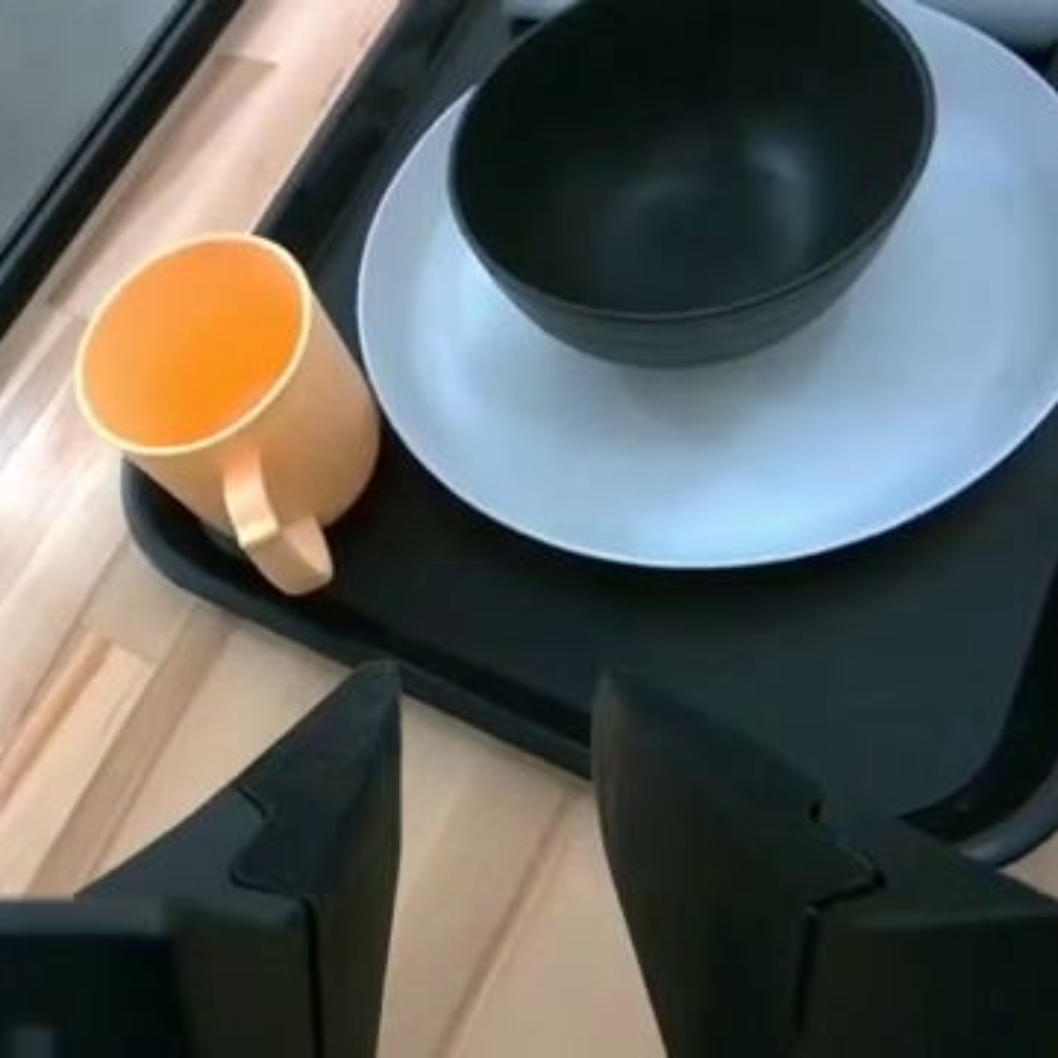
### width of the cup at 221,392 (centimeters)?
~7.7 centimeters.

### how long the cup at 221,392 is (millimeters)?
~113 millimeters.

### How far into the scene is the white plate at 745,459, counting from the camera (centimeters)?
~33.0 centimeters.

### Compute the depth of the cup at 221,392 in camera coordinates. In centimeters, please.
~36.8 centimeters.

